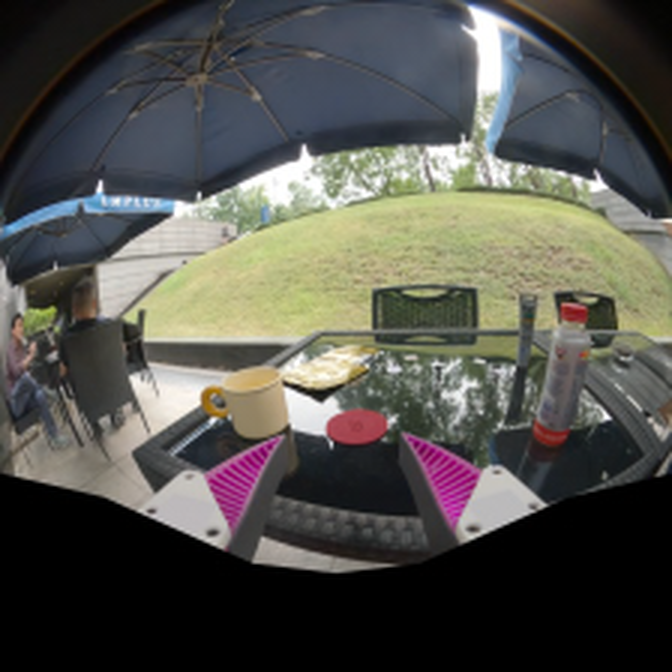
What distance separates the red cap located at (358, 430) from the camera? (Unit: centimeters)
34.7 cm.
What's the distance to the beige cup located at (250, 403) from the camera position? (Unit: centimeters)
32.2 cm.
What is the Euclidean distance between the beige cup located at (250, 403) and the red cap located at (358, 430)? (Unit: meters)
0.151 m.
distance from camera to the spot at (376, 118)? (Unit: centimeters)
139.9 cm.
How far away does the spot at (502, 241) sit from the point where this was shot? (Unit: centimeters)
330.4 cm.
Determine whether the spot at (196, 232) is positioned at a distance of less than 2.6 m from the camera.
No.
